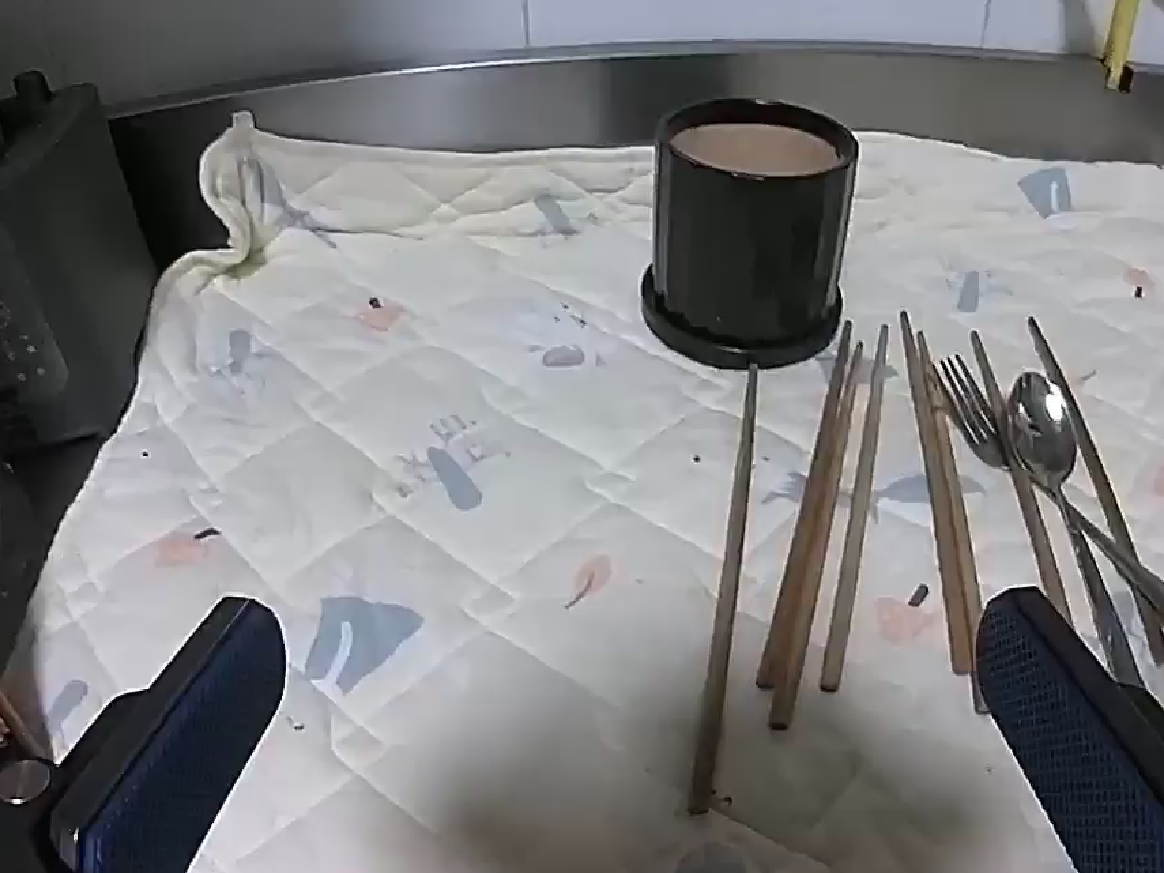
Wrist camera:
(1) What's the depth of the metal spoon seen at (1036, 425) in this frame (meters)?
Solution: 0.361
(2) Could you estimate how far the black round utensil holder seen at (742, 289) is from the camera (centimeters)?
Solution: 41.2
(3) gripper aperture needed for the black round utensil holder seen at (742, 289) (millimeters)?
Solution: 97
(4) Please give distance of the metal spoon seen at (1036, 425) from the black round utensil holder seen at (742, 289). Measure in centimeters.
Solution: 15.9
